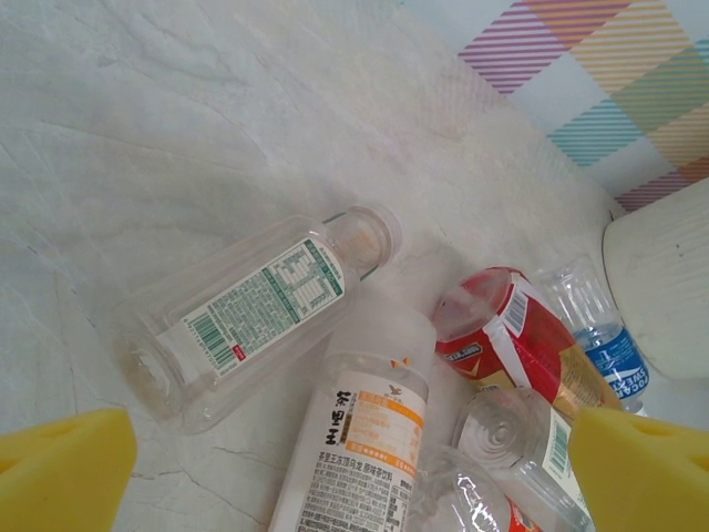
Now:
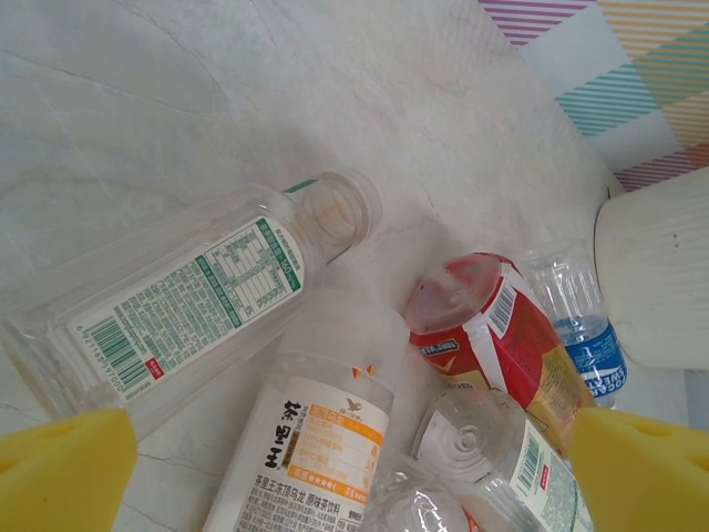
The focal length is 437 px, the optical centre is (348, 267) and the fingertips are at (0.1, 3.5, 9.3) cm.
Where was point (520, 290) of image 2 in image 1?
[531, 296]
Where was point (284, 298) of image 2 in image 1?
[330, 301]
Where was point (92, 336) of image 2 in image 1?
[194, 326]
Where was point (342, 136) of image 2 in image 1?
[361, 181]
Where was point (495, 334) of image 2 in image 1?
[513, 333]
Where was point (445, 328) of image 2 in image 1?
[468, 333]
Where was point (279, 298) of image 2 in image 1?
[327, 301]
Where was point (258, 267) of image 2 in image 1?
[309, 277]
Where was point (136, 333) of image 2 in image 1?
[224, 325]
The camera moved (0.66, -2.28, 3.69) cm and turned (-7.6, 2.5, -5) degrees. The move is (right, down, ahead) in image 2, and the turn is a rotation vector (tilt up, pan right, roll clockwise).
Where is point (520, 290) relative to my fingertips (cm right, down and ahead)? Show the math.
Match in image 1: (531, 296)
Lens distortion: small
Corrected for the turn = (531, 296) rotated by (7.6, -2.5, 5) degrees = (508, 253)
Parallax in y = 253 - 290 = -37 px
Pixels from centre = 253 - 267 = -14 px
Depth = (focal length × move down - pixels from centre × move ahead) / parallax = (437 × (-2.28) - (-14) × 3.69) / (-37) = (-996.36 - (-51.66)) / (-37) = -944.7 / (-37) = 25.5 cm
Right of the camera = (x - centre x) × depth / focal length = (520 - 348) × 25.5 / 437 = 10.0 cm
Down from the camera = (y - centre y) × depth / focal length = (290 - 267) × 25.5 / 437 = 1.3 cm
Offset = (right, down, depth) - fingertips = (10.0, 1.3, 25.5) - (0.1, 3.5, 9.3) = (9.9, -2.2, 16.2) cm
Between the fingers? no
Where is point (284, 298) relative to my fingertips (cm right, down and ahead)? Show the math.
Match in image 1: (330, 301)
Lens distortion: small
Corrected for the turn = (330, 301) rotated by (7.6, -2.5, 5) degrees = (311, 240)
Parallax in y = 240 - 298 = -58 px
Pixels from centre = 240 - 267 = -27 px
Depth = (focal length × move down - pixels from centre × move ahead) / parallax = (437 × (-2.28) - (-27) × 3.69) / (-58) = (-996.36 - (-99.63)) / (-58) = -896.73 / (-58) = 15.5 cm
Right of the camera = (x - centre x) × depth / focal length = (284 - 348) × 15.5 / 437 = -2.3 cm
Down from the camera = (y - centre y) × depth / focal length = (298 - 267) × 15.5 / 437 = 1.1 cm
Offset = (right, down, depth) - fingertips = (-2.3, 1.1, 15.5) - (0.1, 3.5, 9.3) = (-2.4, -2.4, 6.2) cm
Between the fingers? no
